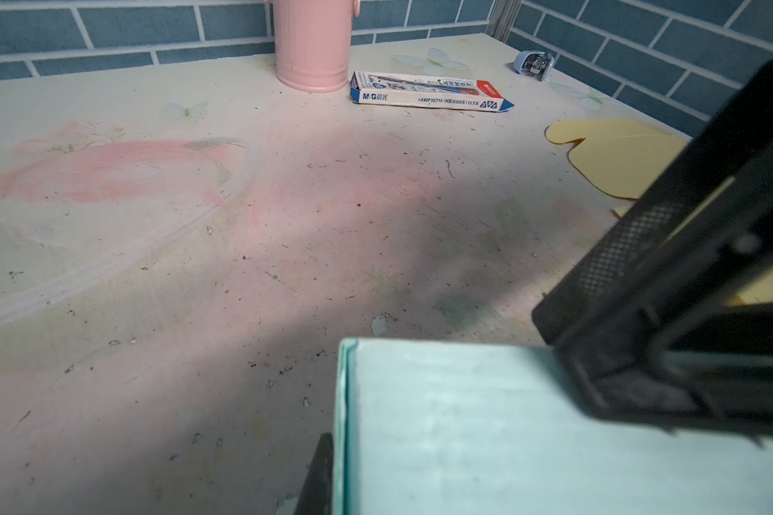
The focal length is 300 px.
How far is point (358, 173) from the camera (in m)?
0.279
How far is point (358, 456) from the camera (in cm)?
5.4
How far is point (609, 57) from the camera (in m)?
0.512
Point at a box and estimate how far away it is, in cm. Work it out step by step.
Location: (375, 88)
Edges: (351, 86), (500, 96)
Size in the image = √((500 − 351)² + (96 − 86)²) = 149 px
Physical size ≈ 19.0 cm
Depth = focal length × physical size ÷ size in the image = 300 × 19.0 ÷ 149 = 38.3 cm
